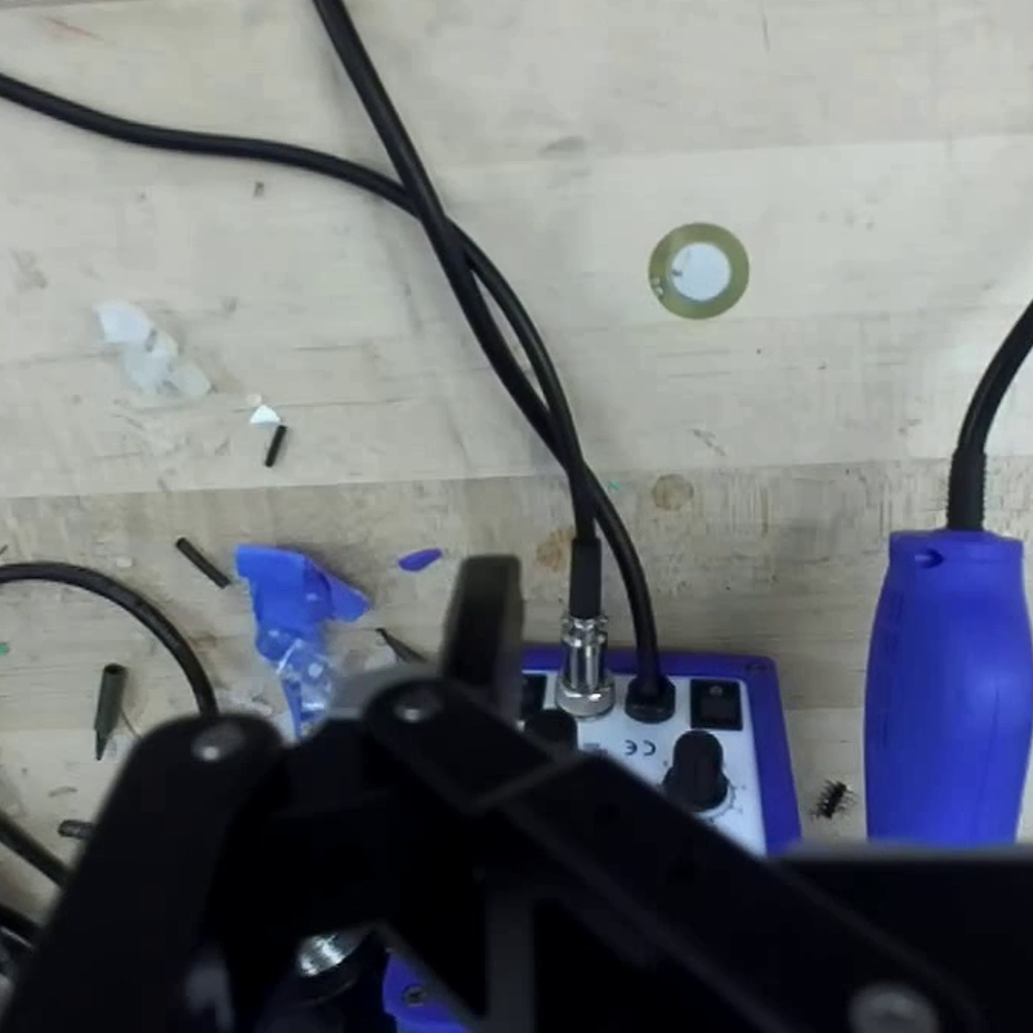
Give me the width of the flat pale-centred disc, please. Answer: Around 27 millimeters
